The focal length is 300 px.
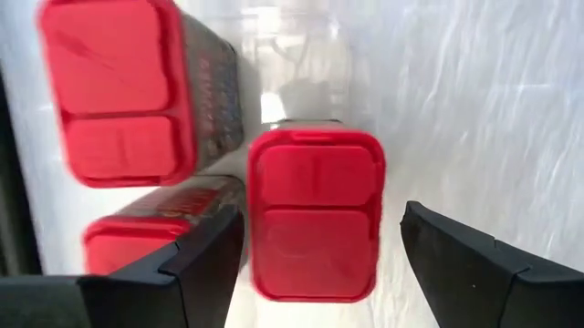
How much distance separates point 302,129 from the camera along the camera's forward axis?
0.094m

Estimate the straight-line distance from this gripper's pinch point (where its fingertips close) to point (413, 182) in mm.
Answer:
94

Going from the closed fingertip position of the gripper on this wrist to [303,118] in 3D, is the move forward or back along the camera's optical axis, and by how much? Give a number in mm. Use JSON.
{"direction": "forward", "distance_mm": 63}

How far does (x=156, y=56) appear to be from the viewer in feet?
0.286

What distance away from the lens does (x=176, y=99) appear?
9.2 centimetres

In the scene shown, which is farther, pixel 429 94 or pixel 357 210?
pixel 429 94

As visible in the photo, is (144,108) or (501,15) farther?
(501,15)

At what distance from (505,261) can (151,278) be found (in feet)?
0.240

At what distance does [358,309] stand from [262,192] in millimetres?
147

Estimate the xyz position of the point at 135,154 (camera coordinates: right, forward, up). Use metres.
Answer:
(-0.051, 0.094, 0.004)

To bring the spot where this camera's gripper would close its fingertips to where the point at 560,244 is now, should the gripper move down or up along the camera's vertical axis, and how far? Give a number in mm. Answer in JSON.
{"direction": "down", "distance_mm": 30}

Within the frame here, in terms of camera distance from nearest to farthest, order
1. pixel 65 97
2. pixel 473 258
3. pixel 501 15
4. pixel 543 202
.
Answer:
pixel 473 258, pixel 65 97, pixel 501 15, pixel 543 202

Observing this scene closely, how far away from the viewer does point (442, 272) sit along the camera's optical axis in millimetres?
80

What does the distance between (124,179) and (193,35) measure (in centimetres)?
5.5

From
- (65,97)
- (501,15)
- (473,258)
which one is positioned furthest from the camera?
(501,15)

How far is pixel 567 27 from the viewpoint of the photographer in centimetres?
15.8

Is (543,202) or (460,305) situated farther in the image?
(543,202)

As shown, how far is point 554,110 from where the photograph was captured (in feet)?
0.549

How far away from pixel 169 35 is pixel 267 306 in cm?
17.8

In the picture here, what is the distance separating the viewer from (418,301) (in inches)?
7.74

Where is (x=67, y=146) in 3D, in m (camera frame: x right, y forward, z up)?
(-0.073, 0.094, 0.007)

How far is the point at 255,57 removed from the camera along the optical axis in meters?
0.166

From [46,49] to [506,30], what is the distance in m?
0.207

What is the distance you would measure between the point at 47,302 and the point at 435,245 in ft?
0.276

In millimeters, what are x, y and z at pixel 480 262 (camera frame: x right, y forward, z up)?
(41, 65, -21)

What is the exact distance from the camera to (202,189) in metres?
0.150

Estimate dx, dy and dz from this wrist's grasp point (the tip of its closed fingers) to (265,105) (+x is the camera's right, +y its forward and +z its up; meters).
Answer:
(-0.027, 0.062, 0.055)
